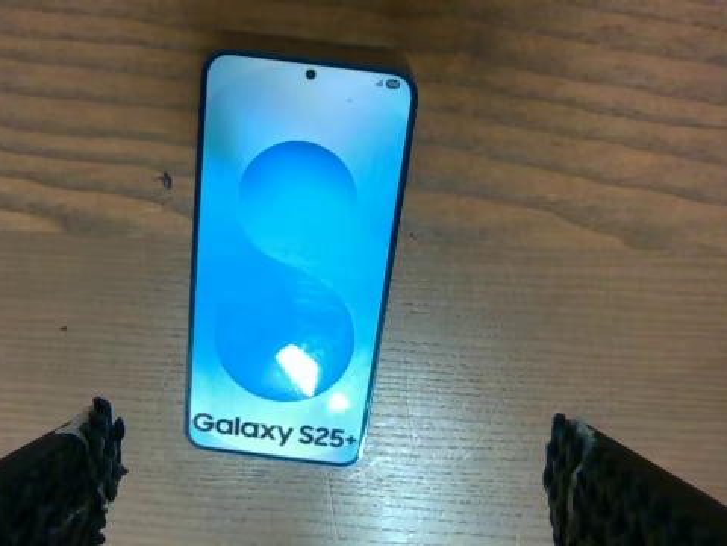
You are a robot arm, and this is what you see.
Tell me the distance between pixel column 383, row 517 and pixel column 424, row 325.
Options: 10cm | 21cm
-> 10cm
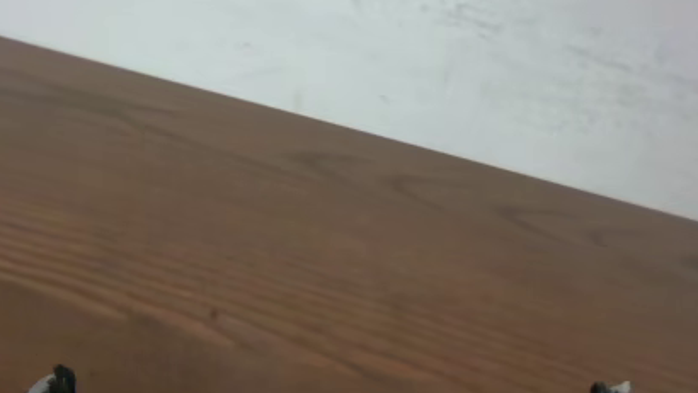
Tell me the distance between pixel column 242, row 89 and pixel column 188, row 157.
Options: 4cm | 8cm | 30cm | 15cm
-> 15cm
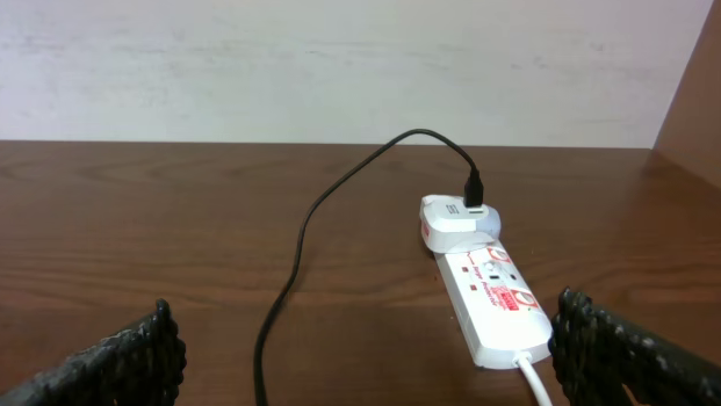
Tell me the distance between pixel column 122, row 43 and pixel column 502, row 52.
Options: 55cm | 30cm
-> 55cm
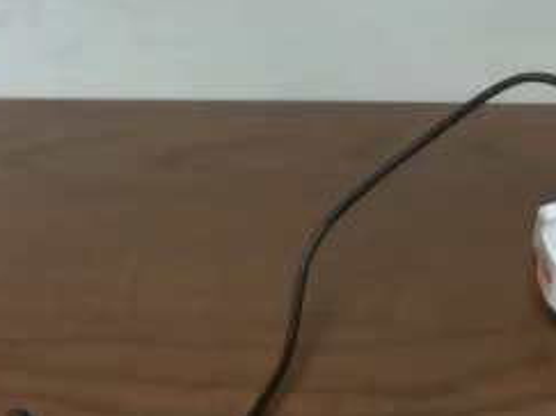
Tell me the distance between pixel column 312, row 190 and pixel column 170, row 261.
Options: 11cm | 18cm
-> 11cm
